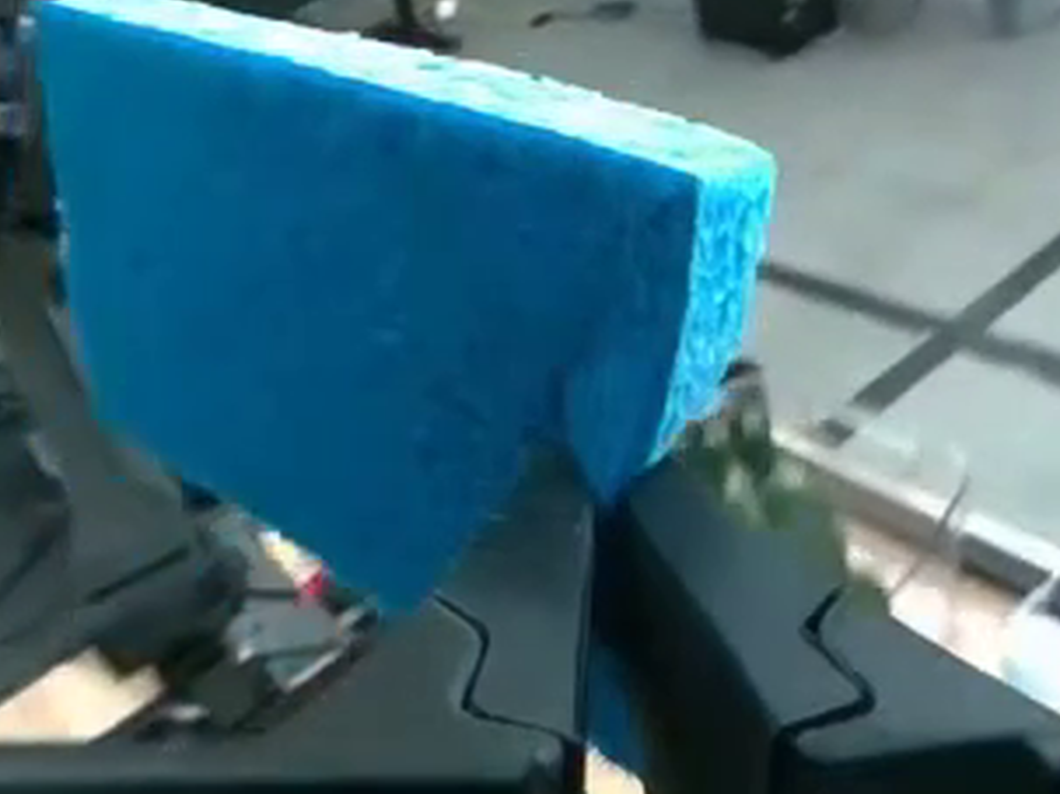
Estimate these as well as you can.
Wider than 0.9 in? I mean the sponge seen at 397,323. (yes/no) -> Yes
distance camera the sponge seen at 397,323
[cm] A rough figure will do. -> 11
